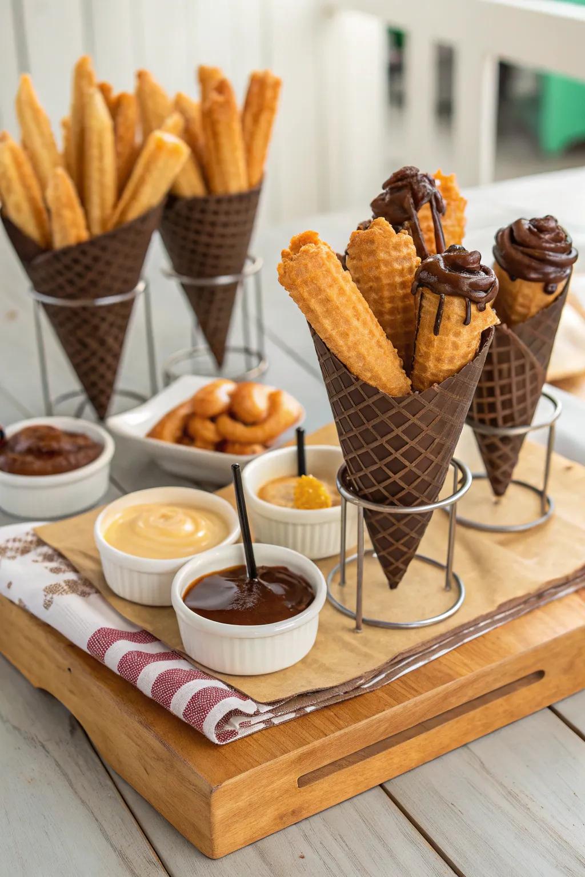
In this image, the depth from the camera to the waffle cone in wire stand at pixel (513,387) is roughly 35 inches.
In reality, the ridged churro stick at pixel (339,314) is 1 inch wide.
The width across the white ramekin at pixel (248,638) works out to 3 inches.
